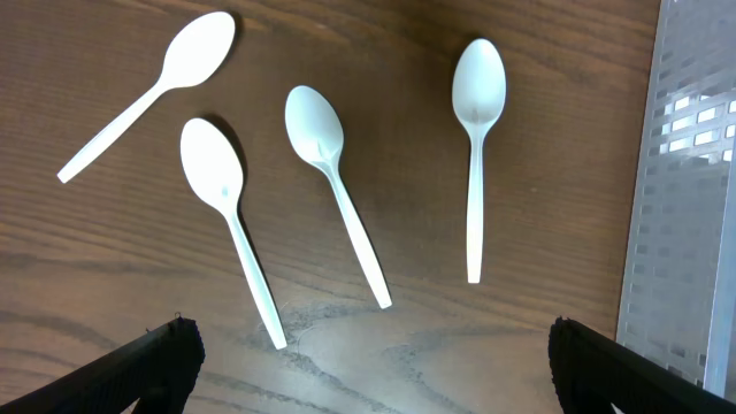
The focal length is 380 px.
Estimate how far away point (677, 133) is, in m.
0.24
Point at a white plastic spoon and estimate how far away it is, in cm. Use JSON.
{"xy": [478, 82], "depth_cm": 25.8}
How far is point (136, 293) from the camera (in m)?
0.26
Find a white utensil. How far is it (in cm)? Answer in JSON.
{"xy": [313, 122], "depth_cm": 26.2}
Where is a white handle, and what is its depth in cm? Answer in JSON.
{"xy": [254, 275], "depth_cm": 26.3}
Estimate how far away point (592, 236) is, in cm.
26.8
